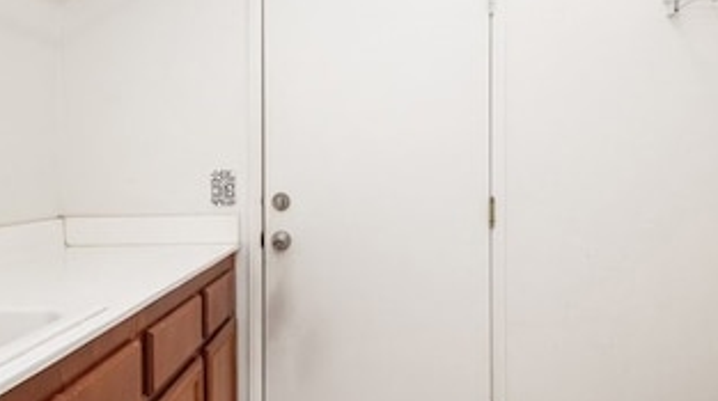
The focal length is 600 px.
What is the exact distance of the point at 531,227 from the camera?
2.06 metres

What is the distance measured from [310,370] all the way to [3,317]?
1.16 meters

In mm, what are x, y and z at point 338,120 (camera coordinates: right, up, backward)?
(-66, 278, -2061)

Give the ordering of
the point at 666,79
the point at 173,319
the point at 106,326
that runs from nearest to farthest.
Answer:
the point at 106,326 < the point at 173,319 < the point at 666,79

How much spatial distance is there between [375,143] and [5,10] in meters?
1.19

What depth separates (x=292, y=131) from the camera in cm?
207

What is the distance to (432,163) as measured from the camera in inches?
81.0

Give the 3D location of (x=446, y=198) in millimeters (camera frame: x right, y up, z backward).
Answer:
(304, 11, -2062)

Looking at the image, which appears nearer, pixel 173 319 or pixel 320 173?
pixel 173 319

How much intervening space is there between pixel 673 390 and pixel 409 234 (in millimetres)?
1047

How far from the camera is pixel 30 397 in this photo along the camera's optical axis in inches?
33.4

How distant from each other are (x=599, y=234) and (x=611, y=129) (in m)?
0.36

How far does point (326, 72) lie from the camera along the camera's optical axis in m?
2.06

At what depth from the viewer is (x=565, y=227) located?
2.06 m

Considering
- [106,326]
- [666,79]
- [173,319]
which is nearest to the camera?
[106,326]

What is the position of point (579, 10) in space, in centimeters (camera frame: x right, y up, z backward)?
(76, 66, -202)

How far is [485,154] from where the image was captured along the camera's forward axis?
6.74 ft

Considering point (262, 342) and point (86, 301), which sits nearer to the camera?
point (86, 301)

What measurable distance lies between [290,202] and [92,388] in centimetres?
114

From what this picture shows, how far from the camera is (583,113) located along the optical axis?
2.04 meters

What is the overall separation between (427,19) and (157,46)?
37.0 inches

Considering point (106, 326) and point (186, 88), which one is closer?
point (106, 326)

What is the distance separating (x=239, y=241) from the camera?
2098mm
